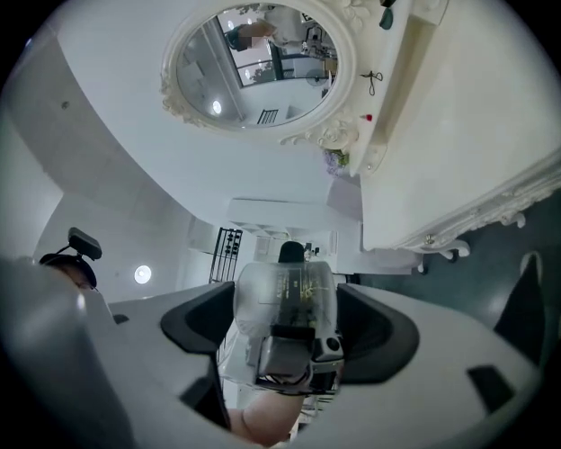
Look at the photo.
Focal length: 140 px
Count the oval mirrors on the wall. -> One mirror
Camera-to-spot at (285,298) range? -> About 0.10 metres
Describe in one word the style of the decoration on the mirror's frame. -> Ornate
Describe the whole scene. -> The view is a sideways, wide-angle look at a bright room with white walls and ornate white furniture, including an oval mirror with a decorative frame. A gripper with pale arms and black parts holds a transparent object near the centre. A person wearing dark headgear is partly visible at the left, and a hand or arm shows near the bottom.
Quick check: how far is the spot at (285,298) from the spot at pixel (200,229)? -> About 5.18 metres
